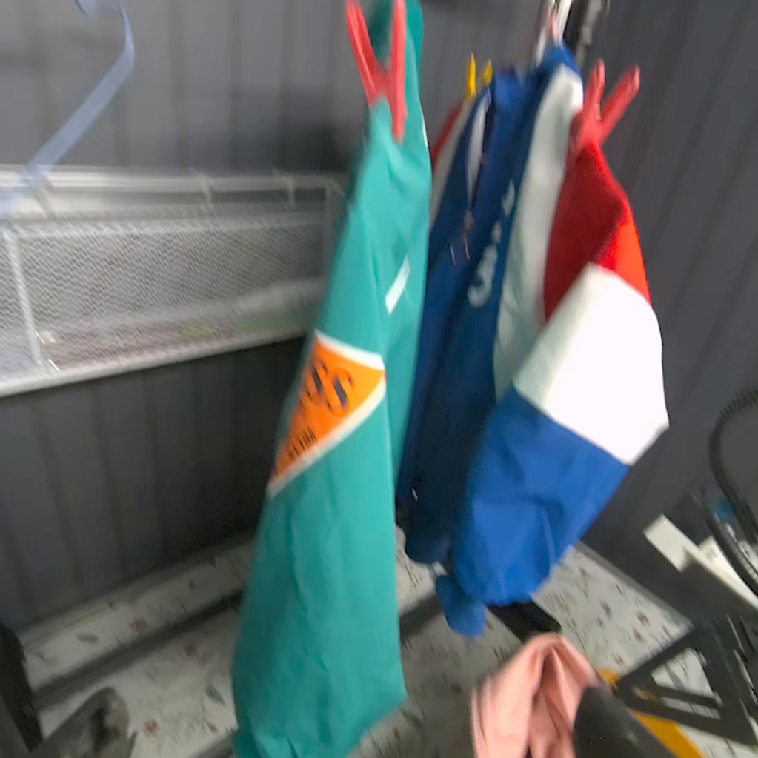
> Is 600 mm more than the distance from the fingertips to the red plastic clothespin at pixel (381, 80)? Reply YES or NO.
YES
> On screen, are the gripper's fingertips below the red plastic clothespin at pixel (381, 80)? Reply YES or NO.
YES
